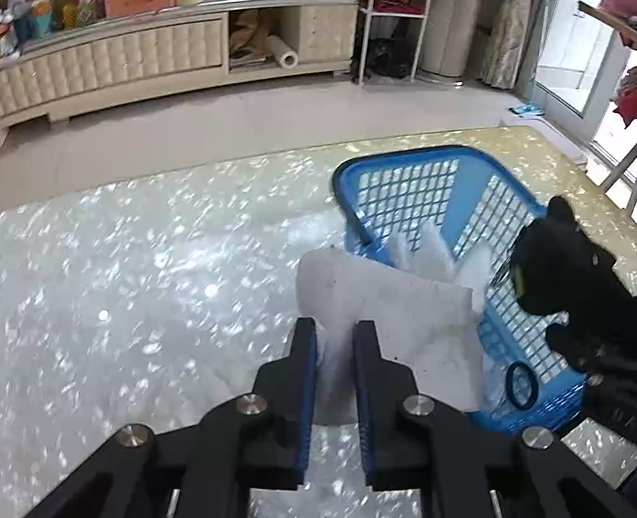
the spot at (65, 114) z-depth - 126.0 cm
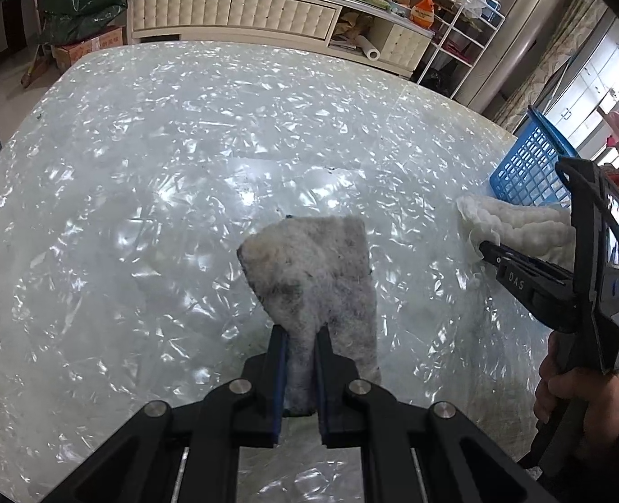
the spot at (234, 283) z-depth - 16.3 cm
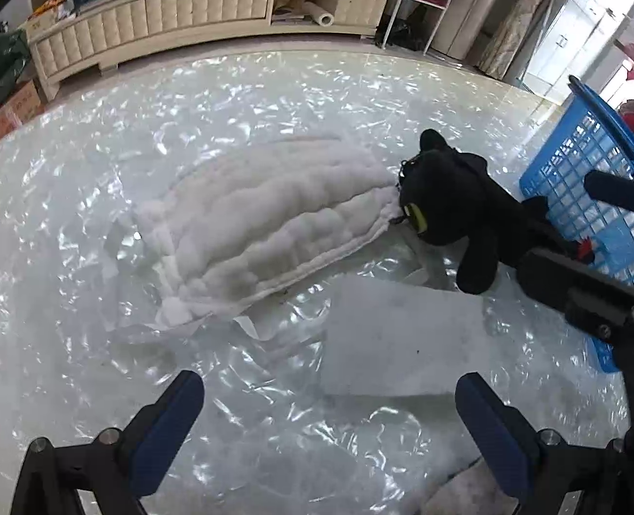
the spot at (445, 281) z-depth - 17.6 cm
